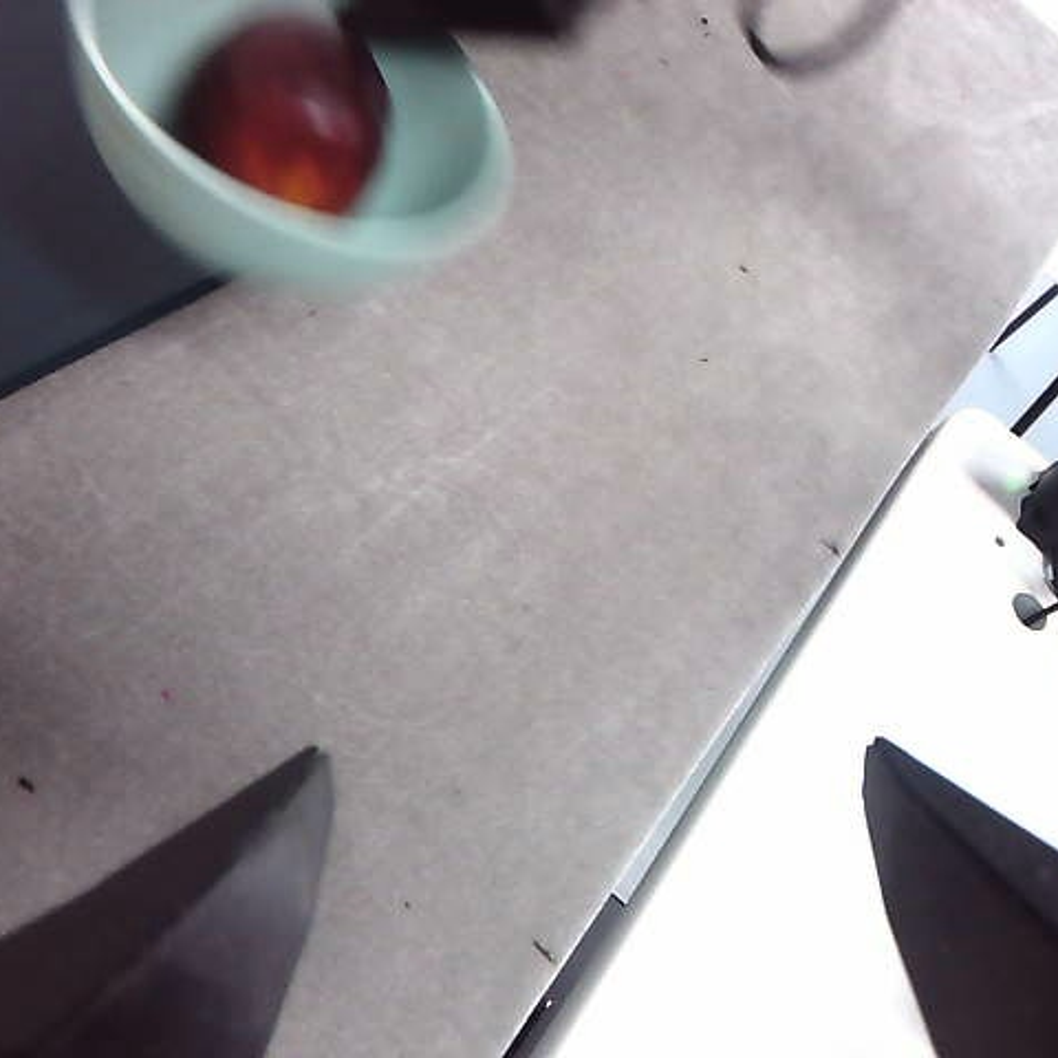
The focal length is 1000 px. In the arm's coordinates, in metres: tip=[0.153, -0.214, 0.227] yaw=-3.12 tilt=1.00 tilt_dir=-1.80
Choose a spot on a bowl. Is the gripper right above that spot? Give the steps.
Bowl: at (210, 212)
Going straight down, the gripper lands at: (344, 1023)
Error right in the image ≈ -0.079 m
Error up in the image ≈ 0.179 m
Image right, in the arm's axes = (cos(yaw), sin(yaw)) = (cos(-3.12), sin(-3.12)) = (-1.000, -0.022)
Image up, in the arm's axes = (-sin(yaw), cos(yaw)) = (0.022, -1.000)
Move = error right × image right + error up × image up = -0.079 × (-1.000, -0.022) + 0.179 × (0.022, -1.000) = (0.083, -0.177) m
New position = tip + move = (0.153, -0.214) + (0.083, -0.177) = (0.236, -0.391) m
Distance to move = √(0.083² + (-0.177)²) = 0.195 m
Lined up (within 0.02 m)? 0.195 ≥ 0.02, so no
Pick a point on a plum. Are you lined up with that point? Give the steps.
Plum: at (287, 115)
Going straight down, the gripper lands at: (344, 1023)
Error right in the image ≈ -0.065 m
Error up in the image ≈ 0.212 m
Image right, in the arm's axes = (cos(yaw), sin(yaw)) = (cos(-3.12), sin(-3.12)) = (-1.000, -0.022)
Image up, in the arm's axes = (-sin(yaw), cos(yaw)) = (0.022, -1.000)
Move = error right × image right + error up × image up = -0.065 × (-1.000, -0.022) + 0.212 × (0.022, -1.000) = (0.070, -0.211) m
New position = tip + move = (0.153, -0.214) + (0.070, -0.211) = (0.223, -0.425) m
Distance to move = √(0.070² + (-0.211)²) = 0.222 m
Lined up (within 0.02 m)? 0.222 ≥ 0.02, so no
